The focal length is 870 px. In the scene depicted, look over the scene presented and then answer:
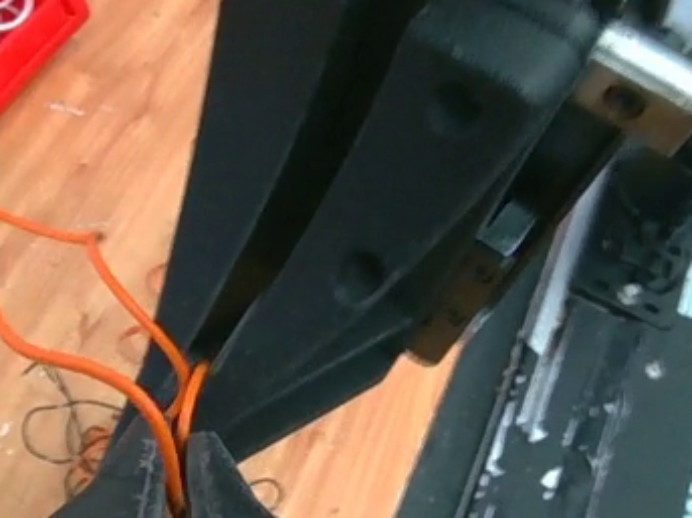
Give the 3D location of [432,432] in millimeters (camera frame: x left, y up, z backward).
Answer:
(-49, -102, -523)

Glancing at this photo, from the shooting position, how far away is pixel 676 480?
54.8 centimetres

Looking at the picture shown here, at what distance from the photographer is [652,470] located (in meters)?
0.547

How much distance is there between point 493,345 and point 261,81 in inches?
17.68

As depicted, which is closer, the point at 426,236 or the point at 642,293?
the point at 426,236

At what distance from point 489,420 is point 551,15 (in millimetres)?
434

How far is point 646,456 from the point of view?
550 millimetres

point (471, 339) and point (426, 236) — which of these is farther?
point (471, 339)

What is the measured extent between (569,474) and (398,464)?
103mm

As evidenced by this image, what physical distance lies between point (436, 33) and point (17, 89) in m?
0.463

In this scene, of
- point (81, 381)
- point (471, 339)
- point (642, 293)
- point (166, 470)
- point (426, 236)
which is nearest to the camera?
point (166, 470)

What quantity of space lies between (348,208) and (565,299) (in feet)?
1.556

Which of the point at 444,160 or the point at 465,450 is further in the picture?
the point at 465,450

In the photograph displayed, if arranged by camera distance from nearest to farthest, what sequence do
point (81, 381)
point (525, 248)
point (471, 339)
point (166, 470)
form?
1. point (166, 470)
2. point (525, 248)
3. point (81, 381)
4. point (471, 339)

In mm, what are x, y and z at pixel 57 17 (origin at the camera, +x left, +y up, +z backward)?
(183, 154, -542)

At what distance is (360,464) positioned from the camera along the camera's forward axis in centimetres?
49.6

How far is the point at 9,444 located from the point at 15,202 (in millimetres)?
154

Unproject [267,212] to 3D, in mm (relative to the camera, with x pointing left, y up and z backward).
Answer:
(14, 8, -148)

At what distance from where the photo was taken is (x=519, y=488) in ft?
1.702

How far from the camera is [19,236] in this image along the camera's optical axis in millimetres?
501

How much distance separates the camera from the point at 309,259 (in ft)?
0.484

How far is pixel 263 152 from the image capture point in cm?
14.3

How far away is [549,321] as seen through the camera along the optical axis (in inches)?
22.92
